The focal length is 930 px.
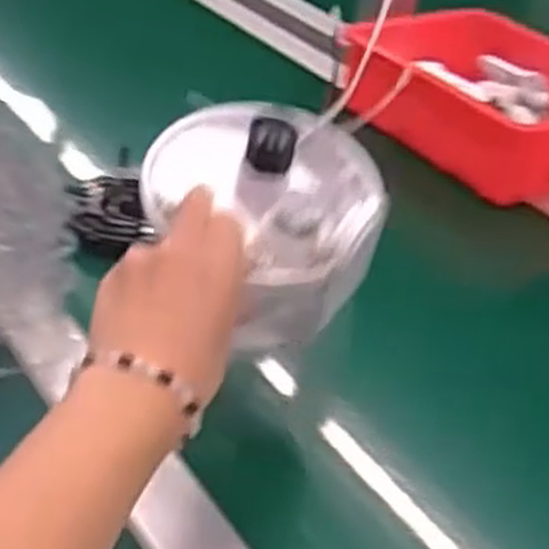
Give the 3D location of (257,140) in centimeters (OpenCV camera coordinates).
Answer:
(-0.9, -6.3, 45.2)

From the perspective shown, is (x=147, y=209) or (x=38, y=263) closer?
(x=147, y=209)

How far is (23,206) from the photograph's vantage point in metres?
0.506

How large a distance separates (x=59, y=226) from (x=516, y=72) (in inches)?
21.28

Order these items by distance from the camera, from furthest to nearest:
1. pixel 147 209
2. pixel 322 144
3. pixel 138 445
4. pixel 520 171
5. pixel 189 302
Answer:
1. pixel 520 171
2. pixel 322 144
3. pixel 147 209
4. pixel 189 302
5. pixel 138 445

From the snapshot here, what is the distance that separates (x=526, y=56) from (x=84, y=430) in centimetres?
72.4

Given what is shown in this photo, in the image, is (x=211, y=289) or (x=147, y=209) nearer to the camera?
(x=211, y=289)

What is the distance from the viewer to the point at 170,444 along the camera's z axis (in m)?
0.358

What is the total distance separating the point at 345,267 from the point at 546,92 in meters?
0.512

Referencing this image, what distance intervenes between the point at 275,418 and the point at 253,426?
0.57 inches

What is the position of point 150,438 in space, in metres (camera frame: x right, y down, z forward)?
(-0.047, 0.062, 0.344)

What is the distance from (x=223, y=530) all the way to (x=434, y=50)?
62.2cm

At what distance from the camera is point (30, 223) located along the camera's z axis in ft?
1.673

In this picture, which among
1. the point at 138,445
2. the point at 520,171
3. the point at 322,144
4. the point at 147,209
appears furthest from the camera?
the point at 520,171

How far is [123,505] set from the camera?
31.9 cm

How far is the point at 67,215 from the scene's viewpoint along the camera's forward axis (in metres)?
0.515

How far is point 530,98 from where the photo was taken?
2.931ft

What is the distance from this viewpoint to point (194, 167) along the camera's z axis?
0.479 m

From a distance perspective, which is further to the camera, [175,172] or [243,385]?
[243,385]

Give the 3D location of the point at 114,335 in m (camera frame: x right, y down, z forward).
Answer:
(-0.065, 0.025, 0.375)

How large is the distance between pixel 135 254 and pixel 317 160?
0.476 feet

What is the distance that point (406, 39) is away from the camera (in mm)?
952

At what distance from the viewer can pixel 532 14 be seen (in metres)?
1.581
